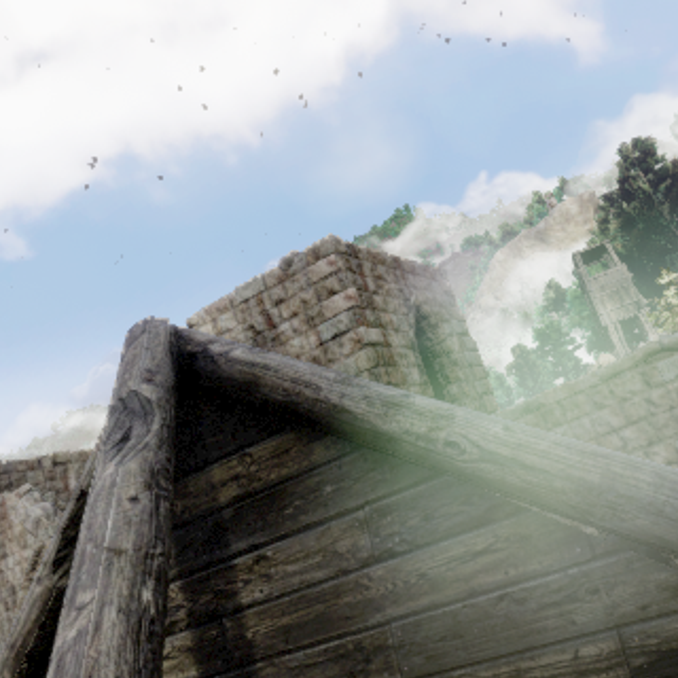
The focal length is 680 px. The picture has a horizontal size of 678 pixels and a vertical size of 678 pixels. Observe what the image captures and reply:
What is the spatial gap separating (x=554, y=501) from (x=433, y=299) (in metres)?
13.8

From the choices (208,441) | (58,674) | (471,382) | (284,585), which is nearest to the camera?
(58,674)

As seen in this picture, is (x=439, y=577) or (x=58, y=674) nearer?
(x=58, y=674)

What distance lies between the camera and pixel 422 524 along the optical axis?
465 centimetres

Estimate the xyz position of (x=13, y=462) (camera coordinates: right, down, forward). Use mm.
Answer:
(-9309, 3345, 21910)

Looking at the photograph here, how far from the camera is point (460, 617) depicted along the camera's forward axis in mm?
4512

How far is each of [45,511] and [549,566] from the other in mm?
16981

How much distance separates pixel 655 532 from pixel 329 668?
8.22ft

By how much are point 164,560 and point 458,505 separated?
1.78 meters

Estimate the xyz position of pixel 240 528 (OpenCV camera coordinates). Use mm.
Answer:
(-701, 1372, 5588)

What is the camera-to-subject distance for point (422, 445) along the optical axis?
4458mm

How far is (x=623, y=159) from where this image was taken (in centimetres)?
5121

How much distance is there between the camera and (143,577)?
3.57m

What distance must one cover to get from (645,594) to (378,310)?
36.4 feet

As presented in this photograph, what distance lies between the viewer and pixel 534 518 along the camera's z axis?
13.8ft

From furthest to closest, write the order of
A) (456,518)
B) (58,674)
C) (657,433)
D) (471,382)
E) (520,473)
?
1. (471,382)
2. (657,433)
3. (456,518)
4. (520,473)
5. (58,674)

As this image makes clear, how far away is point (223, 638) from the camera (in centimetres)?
569

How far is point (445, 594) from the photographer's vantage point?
15.0 ft

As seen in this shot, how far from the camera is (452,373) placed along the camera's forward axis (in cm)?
1683

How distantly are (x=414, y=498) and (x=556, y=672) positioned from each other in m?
1.24

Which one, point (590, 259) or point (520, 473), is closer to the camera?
point (520, 473)

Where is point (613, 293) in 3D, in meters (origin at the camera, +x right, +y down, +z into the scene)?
(20.97, -3.50, 49.85)

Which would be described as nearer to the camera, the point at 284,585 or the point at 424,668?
the point at 424,668
